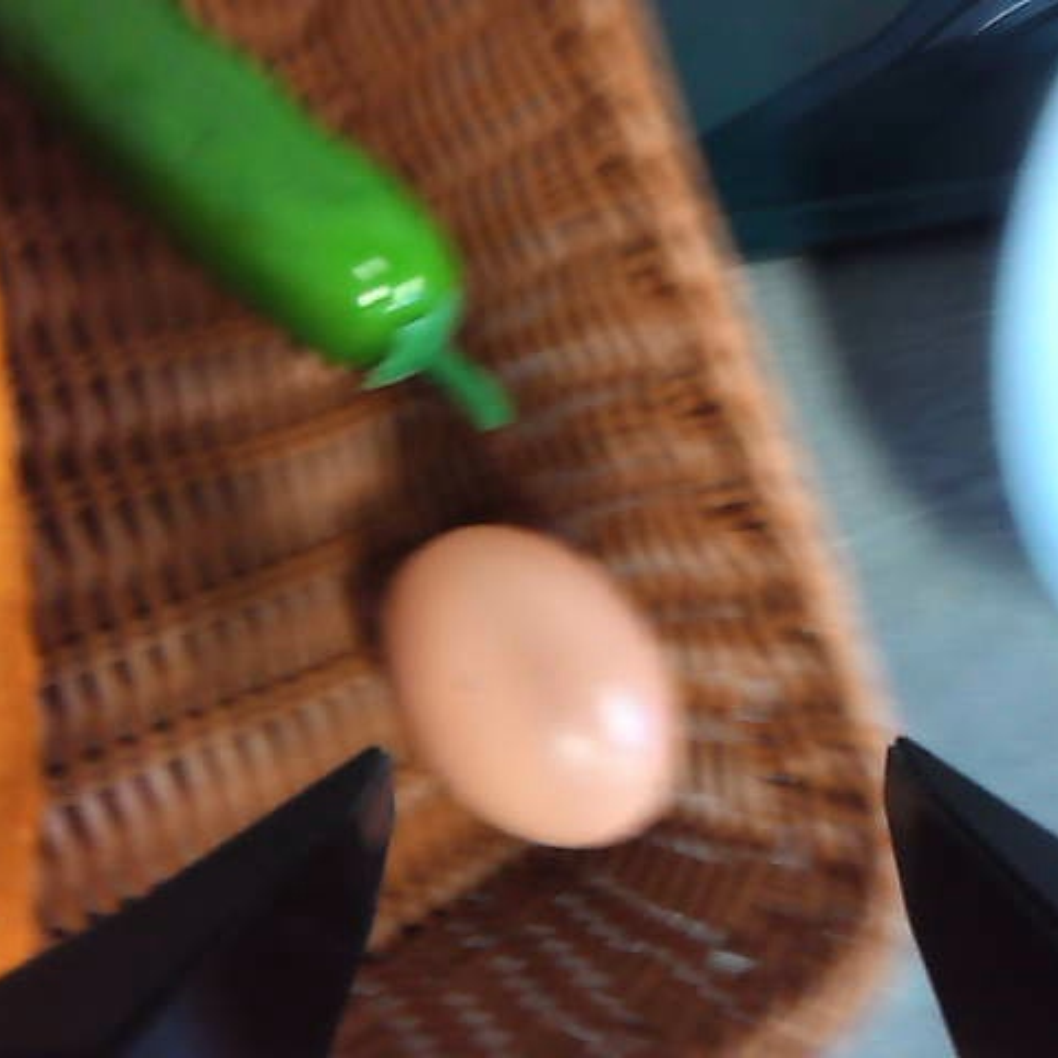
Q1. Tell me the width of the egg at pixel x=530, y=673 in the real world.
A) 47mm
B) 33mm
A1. A)

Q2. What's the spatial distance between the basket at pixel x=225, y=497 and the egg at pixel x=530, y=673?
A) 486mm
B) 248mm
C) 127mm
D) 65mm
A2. D)

